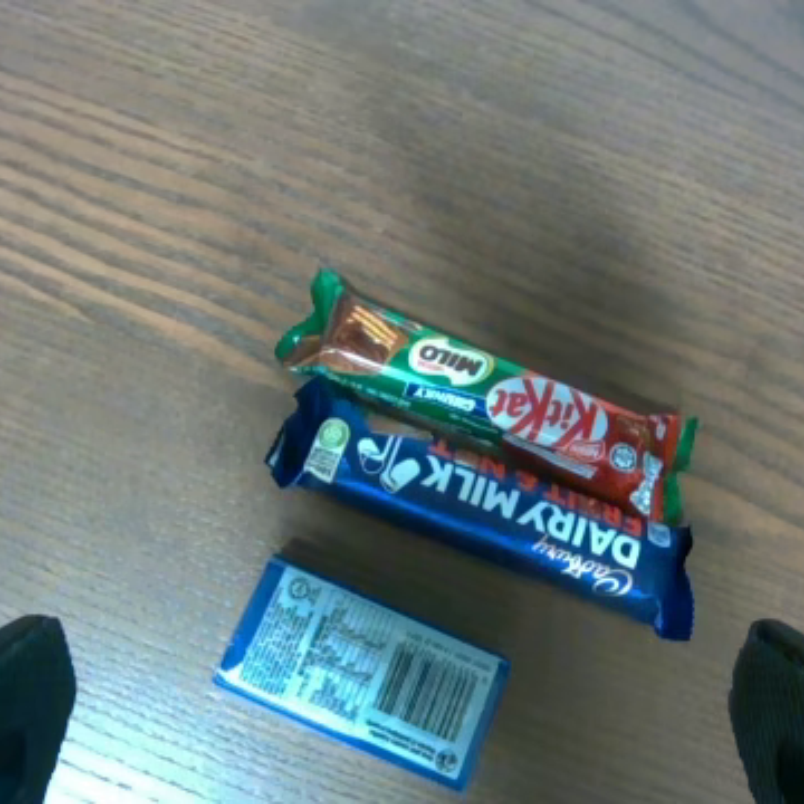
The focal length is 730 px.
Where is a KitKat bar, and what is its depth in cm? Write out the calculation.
Pixel: (610, 450)
Opposite edges: (305, 319), (675, 470)
Span in the image = √((675 - 305)² + (470 - 319)²) = 400 px
True span ≈ 13.2 cm
Distance from the camera = focal length · true span / span in the image = 730 · 13.2 / 400 = 24.1 cm
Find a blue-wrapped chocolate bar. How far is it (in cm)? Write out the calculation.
Pixel: (443, 490)
Opposite edges: (285, 426), (688, 585)
Span in the image = √((688 - 285)² + (585 - 426)²) = 433 px
True span ≈ 13.7 cm
Distance from the camera = focal length · true span / span in the image = 730 · 13.7 / 433 = 23.1 cm
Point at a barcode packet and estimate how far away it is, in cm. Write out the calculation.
Pixel: (349, 666)
Opposite edges: (242, 619), (485, 727)
Span in the image = √((485 - 242)² + (727 - 619)²) = 266 px
True span ≈ 7.4 cm
Distance from the camera = focal length · true span / span in the image = 730 · 7.4 / 266 = 20.3 cm
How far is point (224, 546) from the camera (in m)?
0.229
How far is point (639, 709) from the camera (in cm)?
23.1
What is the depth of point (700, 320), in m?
0.275
